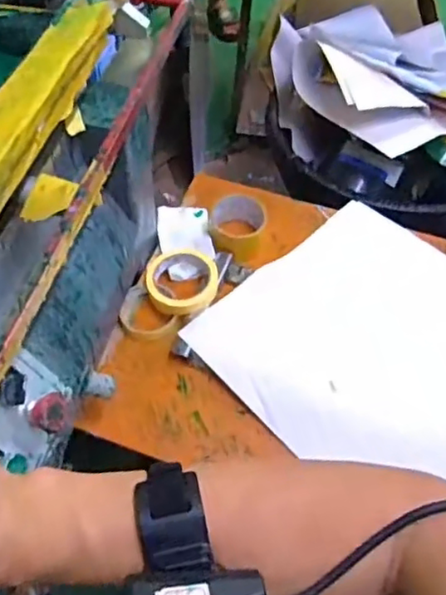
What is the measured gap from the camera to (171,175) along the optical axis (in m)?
1.830

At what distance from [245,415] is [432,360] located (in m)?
0.252

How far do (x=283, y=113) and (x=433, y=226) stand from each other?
379 millimetres

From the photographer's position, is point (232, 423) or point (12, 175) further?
point (232, 423)

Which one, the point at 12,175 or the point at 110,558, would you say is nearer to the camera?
the point at 110,558

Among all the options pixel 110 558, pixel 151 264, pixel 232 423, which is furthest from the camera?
pixel 151 264

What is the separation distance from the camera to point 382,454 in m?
0.761

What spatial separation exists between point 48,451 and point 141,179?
0.358m

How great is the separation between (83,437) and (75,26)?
0.482 metres

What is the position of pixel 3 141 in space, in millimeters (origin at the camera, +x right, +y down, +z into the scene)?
(-174, -123, 458)

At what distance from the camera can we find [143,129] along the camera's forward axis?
28.55 inches

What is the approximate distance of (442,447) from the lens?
768mm

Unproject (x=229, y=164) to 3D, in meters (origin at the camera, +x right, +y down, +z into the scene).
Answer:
(0.022, -0.453, 2.008)

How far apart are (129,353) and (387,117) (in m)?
0.629

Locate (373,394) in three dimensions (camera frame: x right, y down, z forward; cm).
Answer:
(18.5, 11.7, 77.9)

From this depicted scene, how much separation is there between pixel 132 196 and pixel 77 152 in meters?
0.116

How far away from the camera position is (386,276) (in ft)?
2.979

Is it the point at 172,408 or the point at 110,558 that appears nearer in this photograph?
the point at 110,558

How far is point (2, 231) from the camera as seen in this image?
0.575m

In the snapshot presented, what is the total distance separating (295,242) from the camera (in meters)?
0.939

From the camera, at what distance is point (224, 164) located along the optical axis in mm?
2056

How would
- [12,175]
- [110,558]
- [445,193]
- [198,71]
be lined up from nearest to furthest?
[110,558] → [12,175] → [445,193] → [198,71]

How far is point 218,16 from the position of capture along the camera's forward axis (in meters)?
2.323
